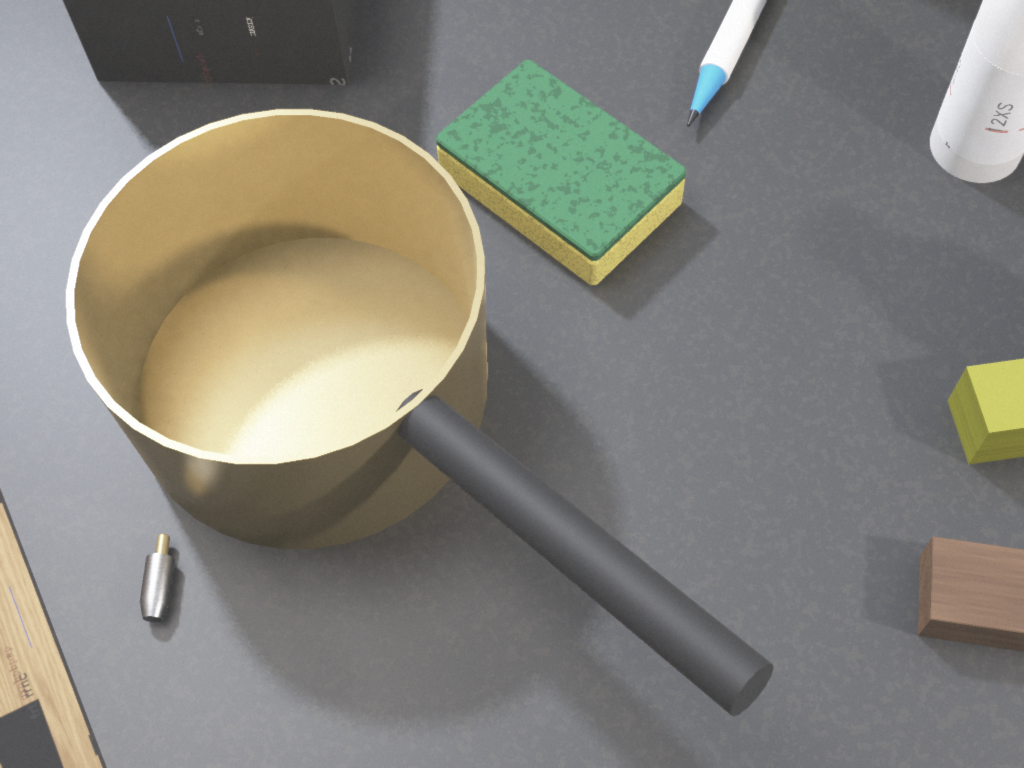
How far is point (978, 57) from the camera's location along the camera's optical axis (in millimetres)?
625

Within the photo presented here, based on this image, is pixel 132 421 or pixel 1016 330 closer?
pixel 132 421

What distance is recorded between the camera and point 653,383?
638 mm

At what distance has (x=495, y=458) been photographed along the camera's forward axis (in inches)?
20.05

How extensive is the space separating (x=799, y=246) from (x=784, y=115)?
81mm

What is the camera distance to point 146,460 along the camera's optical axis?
57.5 centimetres

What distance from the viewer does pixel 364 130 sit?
0.596 meters

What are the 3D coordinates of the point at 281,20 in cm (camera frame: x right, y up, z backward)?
(-11.5, 18.1, -68.3)

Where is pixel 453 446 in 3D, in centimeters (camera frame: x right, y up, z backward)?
(-2.2, -2.3, -51.6)

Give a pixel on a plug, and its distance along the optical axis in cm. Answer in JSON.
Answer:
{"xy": [157, 581], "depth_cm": 58.5}

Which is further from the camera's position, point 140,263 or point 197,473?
point 140,263

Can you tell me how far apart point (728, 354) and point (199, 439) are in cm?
24.8

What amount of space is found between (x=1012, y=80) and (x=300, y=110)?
1.048 ft

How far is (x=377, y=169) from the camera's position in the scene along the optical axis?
61.7 cm

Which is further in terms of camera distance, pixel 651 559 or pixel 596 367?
pixel 596 367

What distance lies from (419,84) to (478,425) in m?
0.206

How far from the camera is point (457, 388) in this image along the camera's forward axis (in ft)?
1.829

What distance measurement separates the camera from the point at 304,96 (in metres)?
0.723
